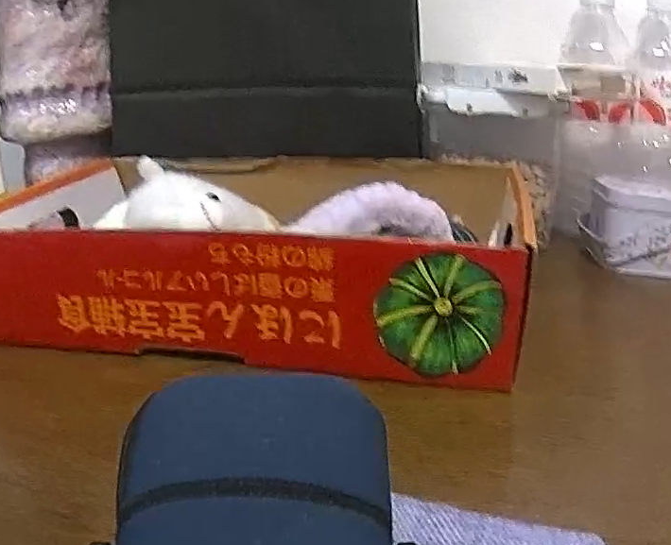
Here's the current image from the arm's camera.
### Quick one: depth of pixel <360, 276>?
About 31.4 centimeters.

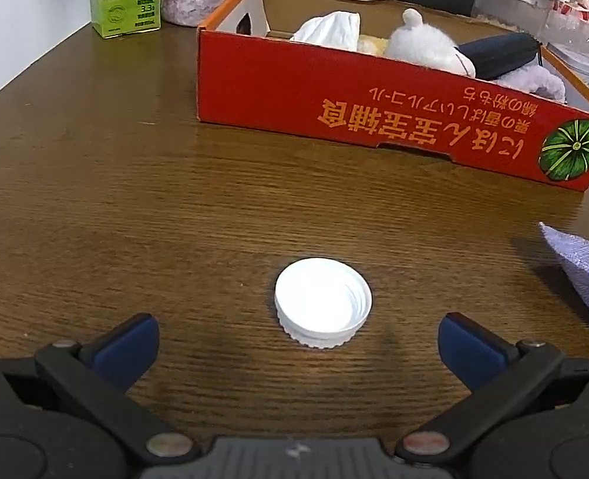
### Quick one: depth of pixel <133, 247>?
About 21.2 centimeters.

